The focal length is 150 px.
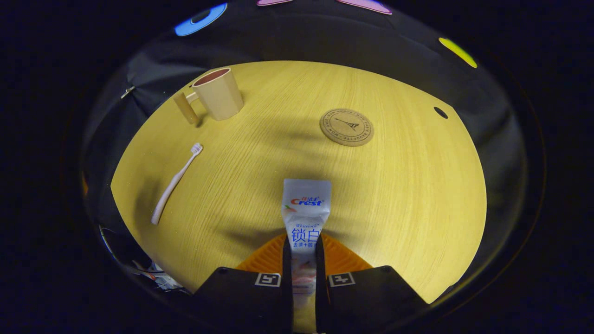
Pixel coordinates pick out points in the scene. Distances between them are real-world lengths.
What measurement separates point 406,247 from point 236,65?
796mm

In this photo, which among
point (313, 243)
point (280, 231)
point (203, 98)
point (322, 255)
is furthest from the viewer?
point (203, 98)

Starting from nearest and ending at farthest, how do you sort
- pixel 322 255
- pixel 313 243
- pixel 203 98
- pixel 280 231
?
pixel 322 255
pixel 313 243
pixel 280 231
pixel 203 98

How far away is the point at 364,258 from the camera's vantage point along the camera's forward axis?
144mm

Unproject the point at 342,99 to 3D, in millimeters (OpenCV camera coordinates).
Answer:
(95, -172, 273)

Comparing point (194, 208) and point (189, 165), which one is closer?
point (194, 208)

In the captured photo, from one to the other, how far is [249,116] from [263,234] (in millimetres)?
238

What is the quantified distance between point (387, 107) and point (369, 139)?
140 millimetres

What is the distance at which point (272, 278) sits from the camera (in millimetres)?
64

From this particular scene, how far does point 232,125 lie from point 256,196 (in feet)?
0.552

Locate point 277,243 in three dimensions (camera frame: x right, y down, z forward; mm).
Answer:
(-19, 76, 122)

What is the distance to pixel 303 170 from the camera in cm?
20.4

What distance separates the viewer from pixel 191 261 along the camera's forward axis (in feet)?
0.470

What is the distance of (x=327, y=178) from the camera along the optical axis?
0.647 feet

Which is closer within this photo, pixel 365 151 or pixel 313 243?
pixel 313 243

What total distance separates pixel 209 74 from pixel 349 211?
0.376 meters

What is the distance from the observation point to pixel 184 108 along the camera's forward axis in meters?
0.192

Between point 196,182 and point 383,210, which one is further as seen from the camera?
point 196,182

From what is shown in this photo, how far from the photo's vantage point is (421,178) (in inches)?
7.27

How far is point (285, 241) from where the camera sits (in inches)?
4.90

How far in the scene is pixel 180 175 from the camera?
207mm

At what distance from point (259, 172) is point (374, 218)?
174mm

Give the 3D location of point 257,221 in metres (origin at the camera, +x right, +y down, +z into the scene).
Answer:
(-0.052, 0.073, 0.175)
